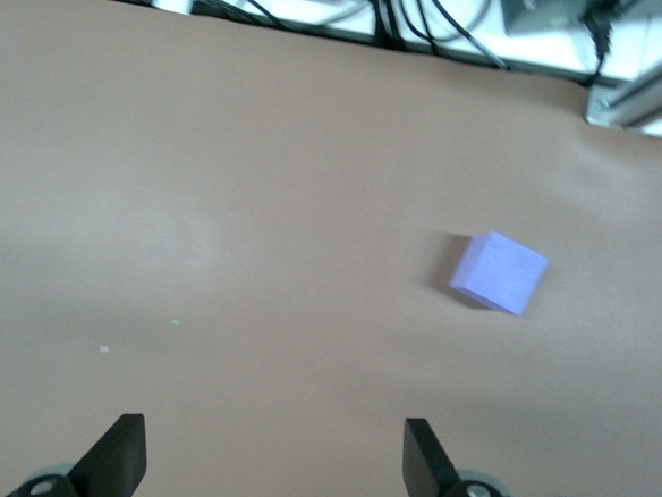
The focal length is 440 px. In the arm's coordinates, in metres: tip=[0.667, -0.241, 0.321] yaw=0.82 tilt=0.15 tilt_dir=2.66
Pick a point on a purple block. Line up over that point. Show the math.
Purple block: at (499, 271)
Where the gripper would land: (306, 345)
Offset right in the picture: about 0.190 m
Offset up in the picture: about 0.075 m
Picture right, in the arm's axes = (cos(yaw), sin(yaw)) = (cos(0.82), sin(0.82)) = (0.682, 0.731)
Picture up, in the arm's axes = (-sin(yaw), cos(yaw)) = (-0.731, 0.682)
Move = offset right * picture right + offset up * picture up = 0.190 * (0.682, 0.731) + 0.075 * (-0.731, 0.682) = (0.075, 0.190) m
Target = tip + move = (0.667, -0.241) + (0.075, 0.190) = (0.742, -0.051) m
Distance to move = sqrt(0.075^2 + 0.190^2) = 0.204 m
Lined up before moving (within 0.02 m)? 0.204 >= 0.02, so no
